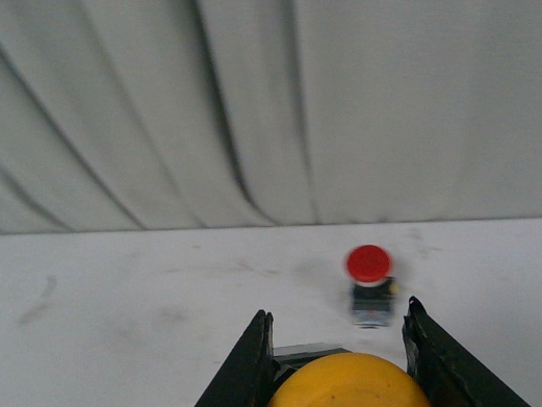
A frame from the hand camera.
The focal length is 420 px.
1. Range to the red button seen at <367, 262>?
33.8 centimeters
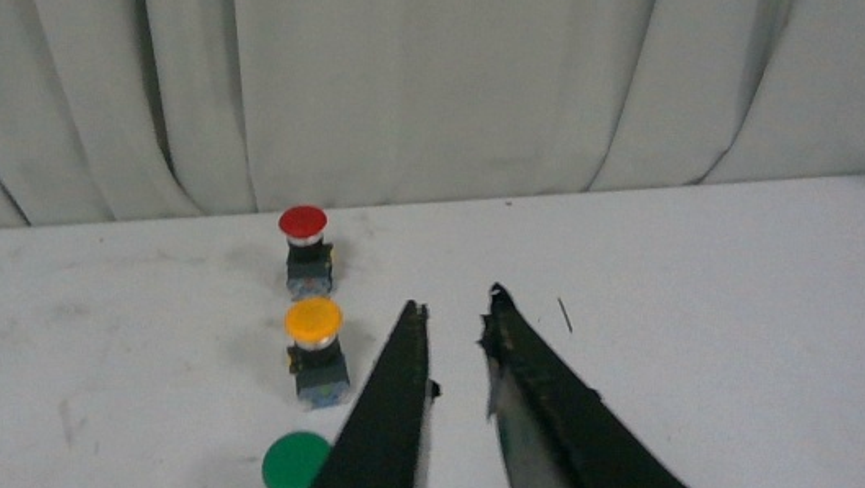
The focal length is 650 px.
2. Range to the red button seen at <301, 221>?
51.5 centimeters
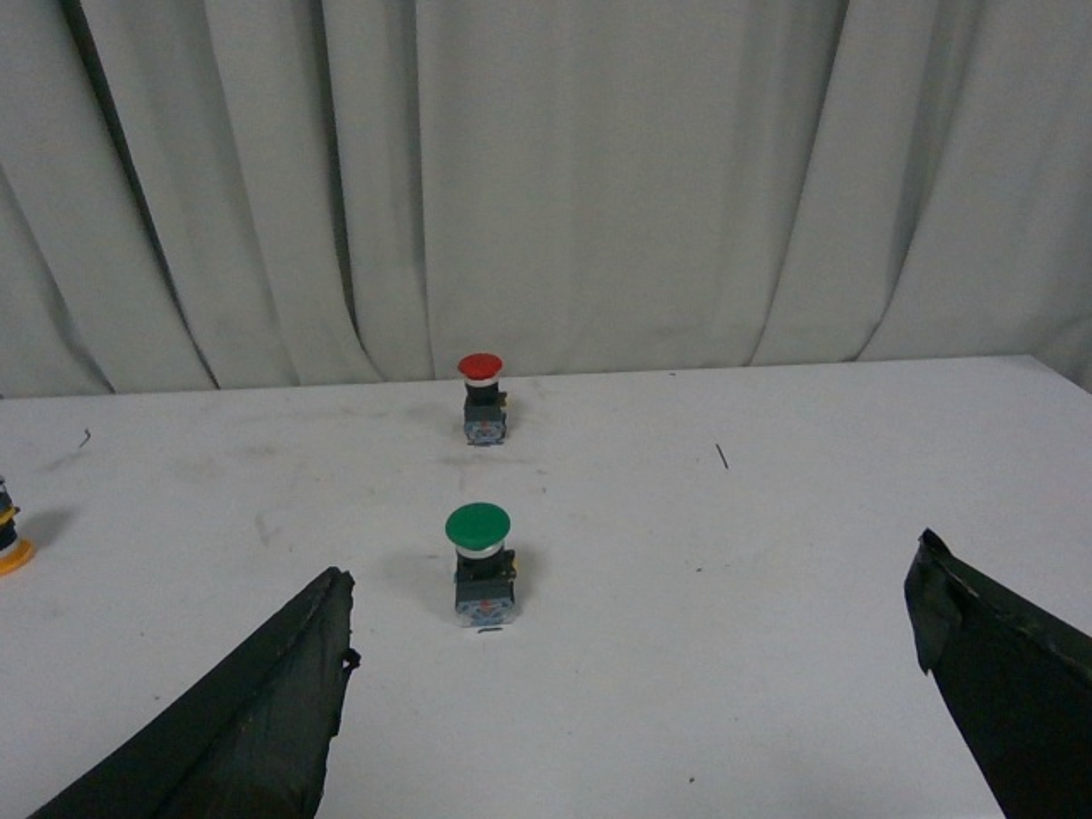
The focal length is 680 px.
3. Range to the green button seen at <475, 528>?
39.6 centimeters
